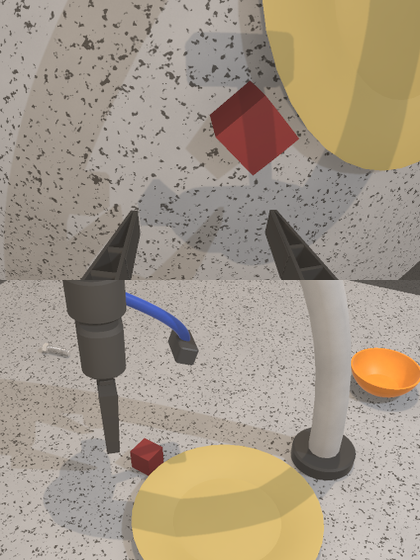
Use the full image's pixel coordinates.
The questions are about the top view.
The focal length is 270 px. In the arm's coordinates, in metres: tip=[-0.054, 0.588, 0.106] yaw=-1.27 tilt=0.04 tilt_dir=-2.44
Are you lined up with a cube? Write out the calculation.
Cube: pixel (251, 128)
Spot straight below the gripper: (199, 178)
Error right in the picture ≈ 0.023 m
Error up in the picture ≈ 0.050 m
Picture right, in the arm's axes = (cos(yaw), sin(yaw)) = (cos(-1.27), sin(-1.27)) = (0.296, -0.955)
Picture up, in the arm's axes = (-sin(yaw), cos(yaw)) = (0.955, 0.296)
Move = error right × picture right + error up × picture up = 0.023 × (0.296, -0.955) + 0.050 × (0.955, 0.296) = (0.055, -0.007) m
Goal = tip + move = (-0.054, 0.588) + (0.055, -0.007) = (0.001, 0.581) m
Length of the move = √(0.055² + (-0.007)²) = 0.055 m
Lined up (within 0.02 m)? 0.055 ≥ 0.02, so no
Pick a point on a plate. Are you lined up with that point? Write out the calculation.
Plate: pixel (376, 13)
Spot straight below the gripper: (199, 178)
Error right in the picture ≈ 0.112 m
Error up in the picture ≈ 0.116 m
Picture right, in the arm's axes = (cos(yaw), sin(yaw)) = (cos(-1.27), sin(-1.27)) = (0.296, -0.955)
Picture up, in the arm's axes = (-sin(yaw), cos(yaw)) = (0.955, 0.296)
Move = error right × picture right + error up × picture up = 0.112 × (0.296, -0.955) + 0.116 × (0.955, 0.296) = (0.144, -0.073) m
Goal = tip + move = (-0.054, 0.588) + (0.144, -0.073) = (0.090, 0.515) m
Length of the move = √(0.144² + (-0.073)²) = 0.161 m
Lined up (within 0.02 m)? 0.161 ≥ 0.02, so no
